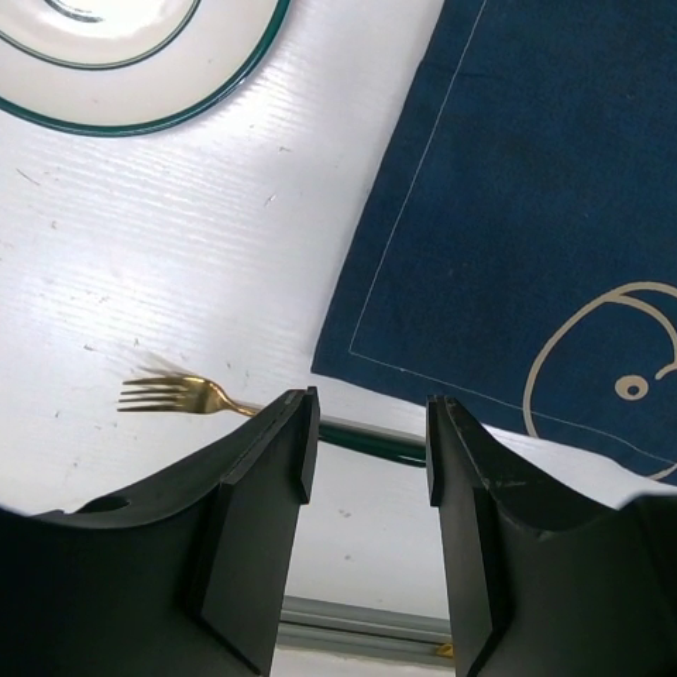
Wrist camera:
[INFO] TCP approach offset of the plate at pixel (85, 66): 6.8in.
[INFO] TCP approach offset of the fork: 4.0in.
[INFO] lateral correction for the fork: Left 4.6in.
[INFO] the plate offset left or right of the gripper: Left 5.3in.
